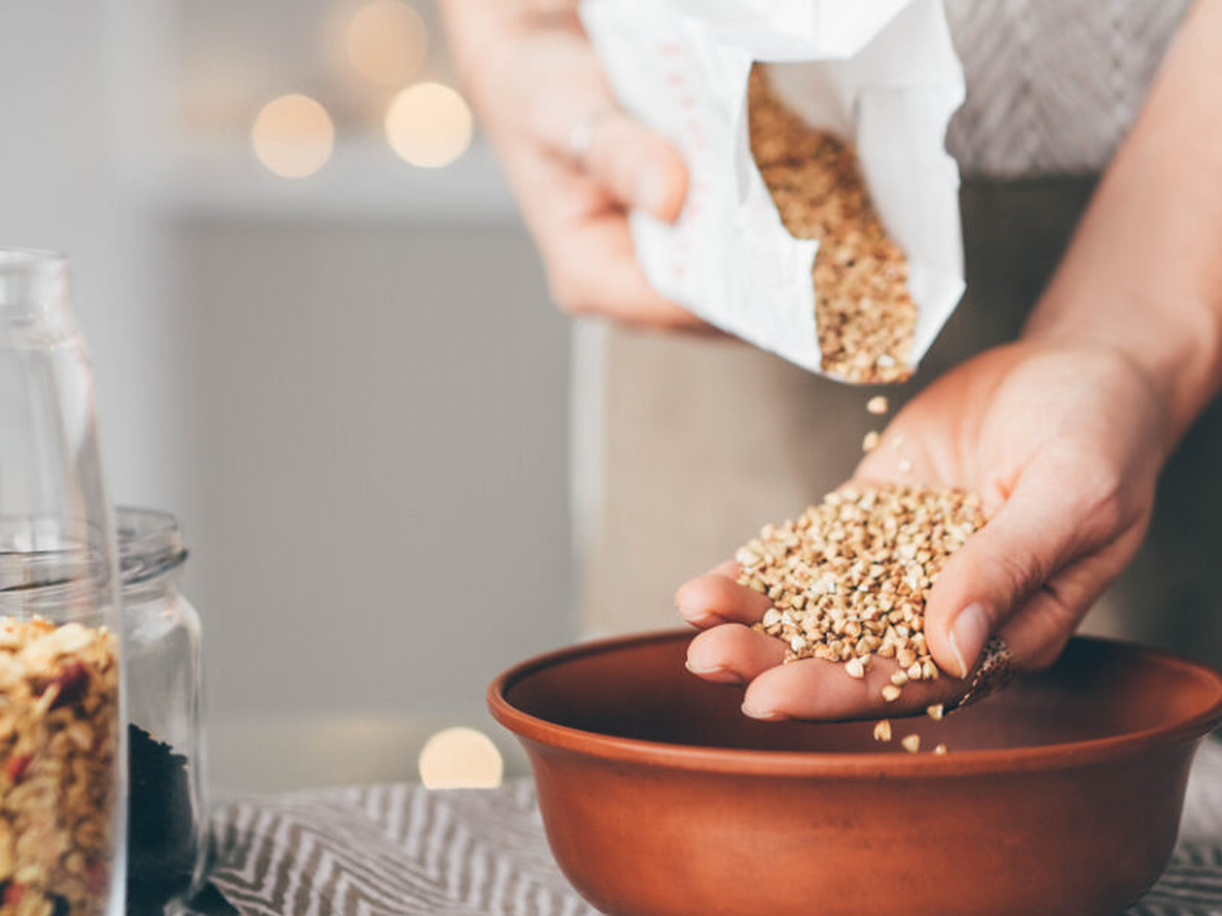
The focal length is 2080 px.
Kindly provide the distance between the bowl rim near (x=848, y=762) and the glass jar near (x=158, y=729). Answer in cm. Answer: About 20.7 cm apart.
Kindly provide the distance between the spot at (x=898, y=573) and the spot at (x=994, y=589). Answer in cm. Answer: About 4.8 cm apart.
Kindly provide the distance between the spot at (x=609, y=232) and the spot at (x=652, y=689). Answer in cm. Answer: About 21.7 cm apart.
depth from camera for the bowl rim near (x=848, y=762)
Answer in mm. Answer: Roughly 495 mm.
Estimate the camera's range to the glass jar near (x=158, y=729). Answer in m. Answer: 0.579 m, roughly.
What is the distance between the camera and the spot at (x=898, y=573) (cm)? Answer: About 60.0 cm.
